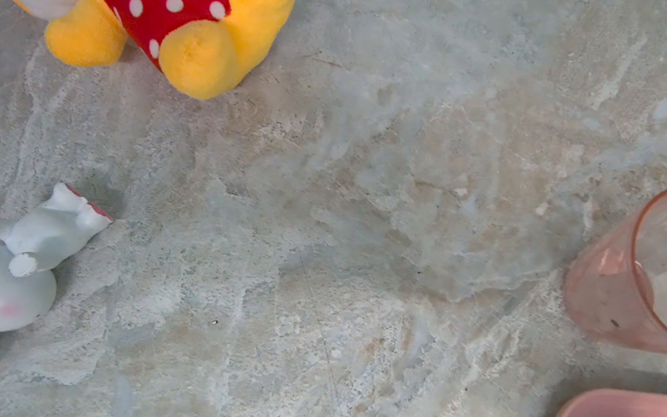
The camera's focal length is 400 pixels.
> Which is nearer in depth, the point at (31, 81) or the point at (387, 269)?
The point at (387, 269)
> Distance between the white rabbit figurine at (4, 278) and the point at (71, 304) please
Don't use digits.
Thirty-four millimetres
> Where along the depth axis is the point at (71, 304), counting from the camera? Don't use digits.
Two hundred forty-three millimetres
> I'm trying to figure out if the point at (348, 47) or the point at (23, 388) is closer to the camera. Which?
The point at (23, 388)
> Say the depth of the white rabbit figurine at (4, 278). Don't use digits.
Two hundred eighteen millimetres
> Judging from the image, how far is the point at (23, 388) from the point at (348, 47)? Don't use digits.
Two hundred sixty-four millimetres
> Taking 300 millimetres as the threshold, is the point at (188, 85) beyond it from the camera? Write 1 for yes and 0 for no.
0
> The point at (45, 310) is how far from the camera? Don't use digits.
Two hundred thirty-one millimetres
